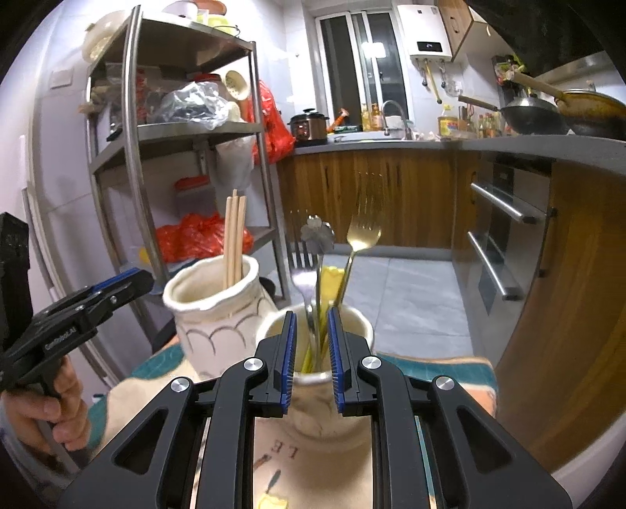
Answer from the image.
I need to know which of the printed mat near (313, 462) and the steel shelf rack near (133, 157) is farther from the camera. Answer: The steel shelf rack is further away.
